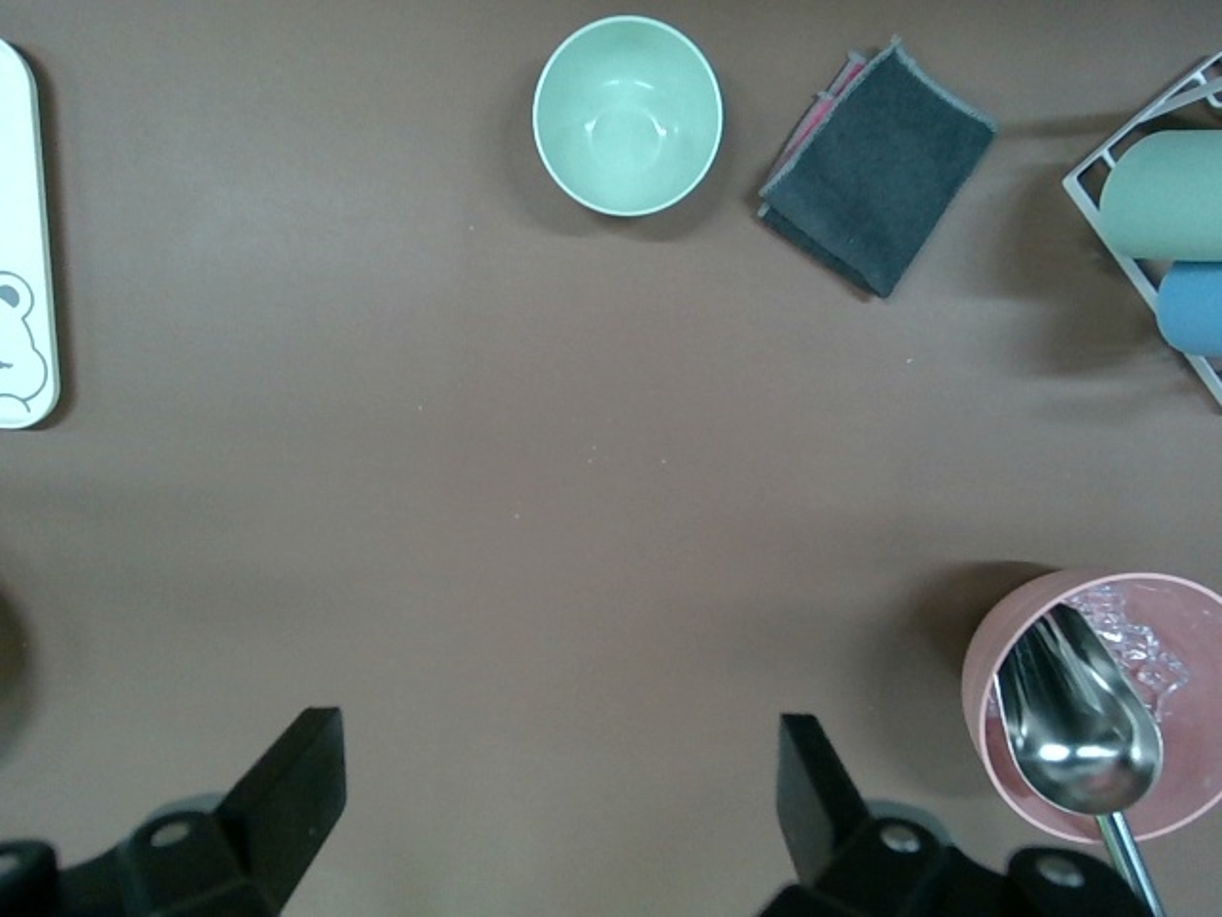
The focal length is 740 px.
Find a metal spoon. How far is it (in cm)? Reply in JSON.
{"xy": [1079, 732], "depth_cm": 51.2}
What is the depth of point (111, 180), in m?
0.514
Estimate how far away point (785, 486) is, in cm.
55.7
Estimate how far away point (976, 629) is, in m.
0.578
